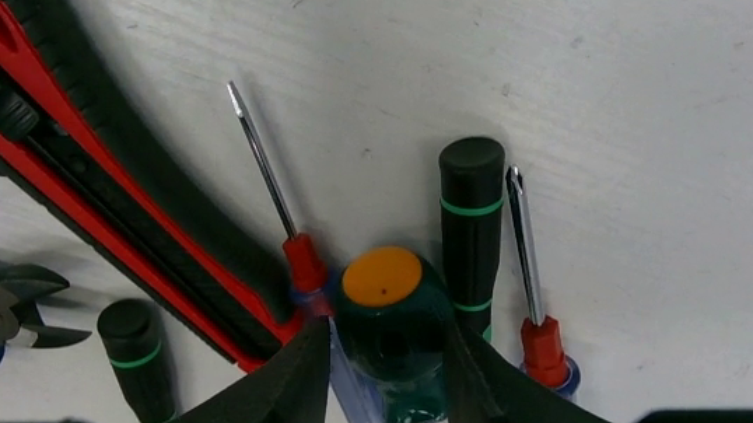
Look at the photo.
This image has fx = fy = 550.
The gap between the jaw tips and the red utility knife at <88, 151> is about 8.6 cm.
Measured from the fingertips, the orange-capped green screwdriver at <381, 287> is 1.3 cm away.
